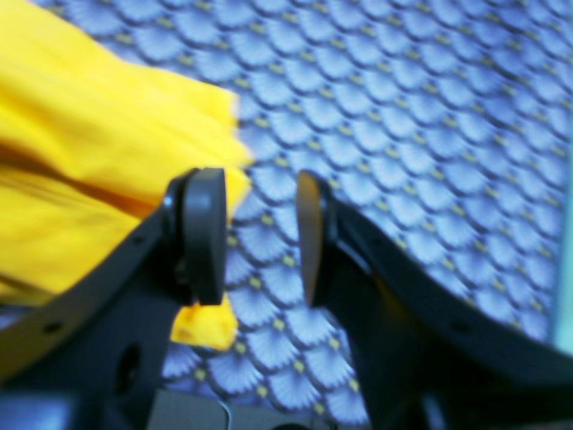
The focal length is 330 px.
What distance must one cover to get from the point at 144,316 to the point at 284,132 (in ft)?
0.552

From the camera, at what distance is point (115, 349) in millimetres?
63

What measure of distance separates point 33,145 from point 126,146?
0.042 metres

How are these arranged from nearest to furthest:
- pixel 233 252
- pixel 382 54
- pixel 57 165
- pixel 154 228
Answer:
pixel 154 228 → pixel 57 165 → pixel 233 252 → pixel 382 54

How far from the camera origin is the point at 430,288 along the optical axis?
2.69 inches

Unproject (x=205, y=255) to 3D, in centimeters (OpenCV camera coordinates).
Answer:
(-2.2, 1.1, 8.6)

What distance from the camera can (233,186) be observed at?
0.199 meters

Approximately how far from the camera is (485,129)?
26.3cm

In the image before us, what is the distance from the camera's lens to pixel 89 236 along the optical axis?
0.166 m

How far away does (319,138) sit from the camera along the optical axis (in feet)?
0.746

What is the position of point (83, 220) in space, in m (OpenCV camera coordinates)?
(-0.108, 0.003, 0.165)

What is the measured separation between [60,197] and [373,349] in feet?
0.550

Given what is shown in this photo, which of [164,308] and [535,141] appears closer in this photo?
[164,308]

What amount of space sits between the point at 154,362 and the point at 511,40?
0.343 metres

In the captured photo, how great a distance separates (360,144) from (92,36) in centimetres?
18.5

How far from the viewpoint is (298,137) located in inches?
8.77

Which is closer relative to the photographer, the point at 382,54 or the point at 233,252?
the point at 233,252

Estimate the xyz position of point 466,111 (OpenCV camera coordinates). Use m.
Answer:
(0.136, -0.079, 0.261)

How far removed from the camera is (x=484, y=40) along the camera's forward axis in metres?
0.272

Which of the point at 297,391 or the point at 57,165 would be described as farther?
the point at 297,391

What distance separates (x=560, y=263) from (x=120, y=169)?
323 millimetres

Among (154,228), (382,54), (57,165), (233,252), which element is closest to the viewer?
(154,228)

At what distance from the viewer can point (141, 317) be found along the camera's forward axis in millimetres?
73
